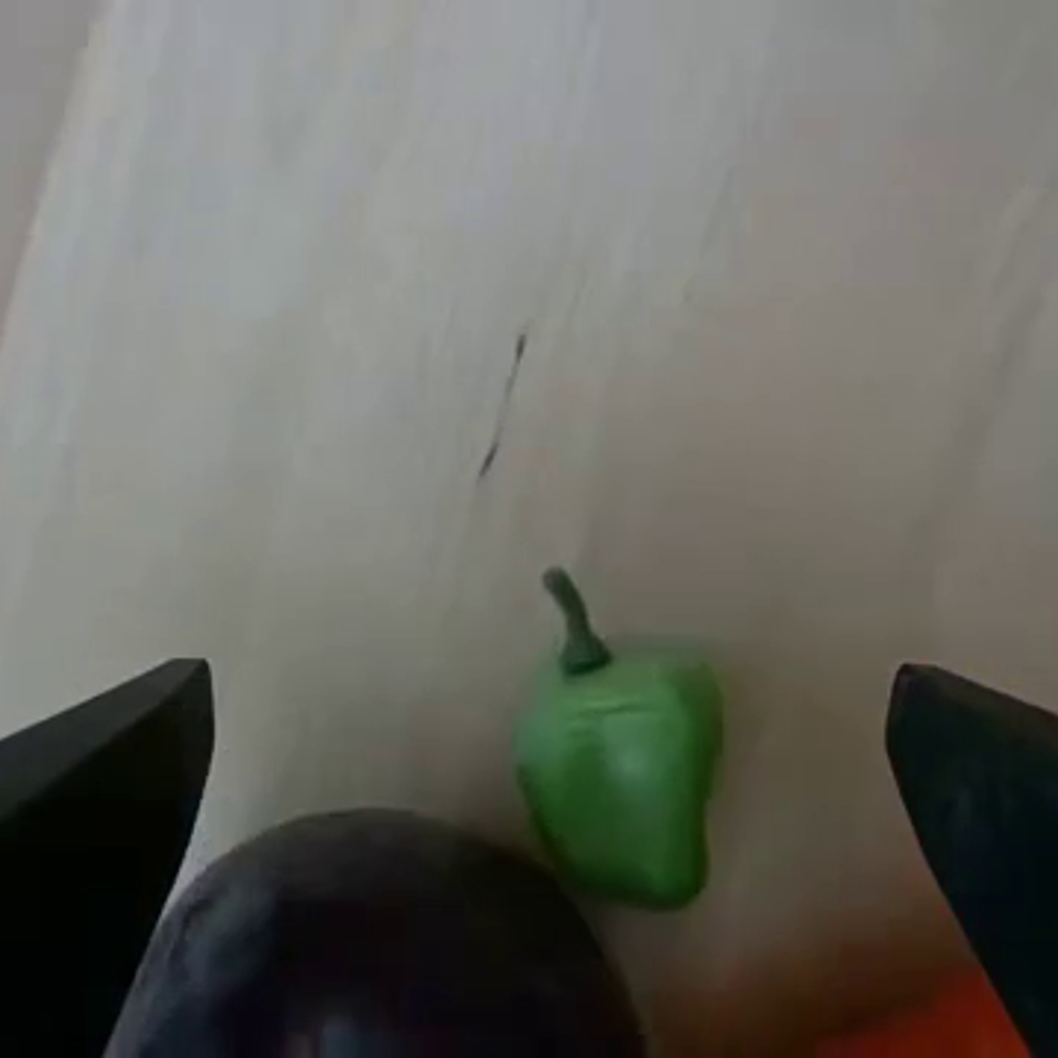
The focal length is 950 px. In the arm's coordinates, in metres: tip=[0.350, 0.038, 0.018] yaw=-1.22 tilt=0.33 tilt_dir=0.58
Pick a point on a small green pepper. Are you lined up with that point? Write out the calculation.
Small green pepper: at (618, 771)
Going straight down, the gripper lands at: (560, 692)
Gap right in the picture ≈ 0.007 m
Gap up in the picture ≈ -0.010 m
Picture right, in the arm's axes = (cos(yaw), sin(yaw)) = (cos(-1.22), sin(-1.22)) = (0.344, -0.939)
Picture up, in the arm's axes = (-sin(yaw), cos(yaw)) = (0.939, 0.344)
Move = gap right × picture right + gap up × picture up = 0.007 × (0.344, -0.939) + (-0.010) × (0.939, 0.344) = (-0.007, -0.010) m
Goal = tip + move = (0.350, 0.038) + (-0.007, -0.010) = (0.343, 0.028) m
Length of the move = √((-0.007)² + (-0.010)²) = 0.012 m
Lined up (within 0.02 m)? 0.012 < 0.02, so yes
